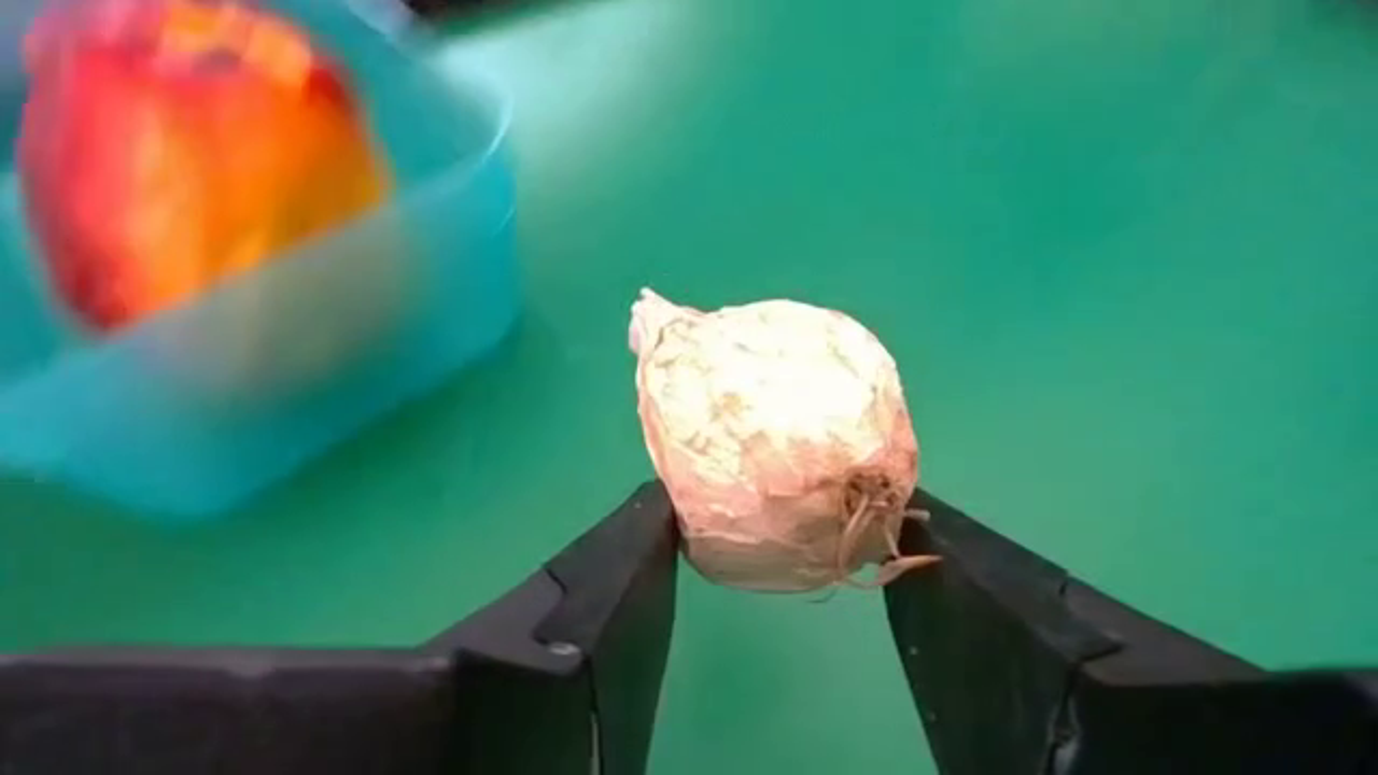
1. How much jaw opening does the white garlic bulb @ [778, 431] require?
3.4 cm
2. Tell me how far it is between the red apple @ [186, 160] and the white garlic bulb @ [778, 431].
12.9 cm
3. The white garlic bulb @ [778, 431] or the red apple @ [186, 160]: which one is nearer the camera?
the white garlic bulb
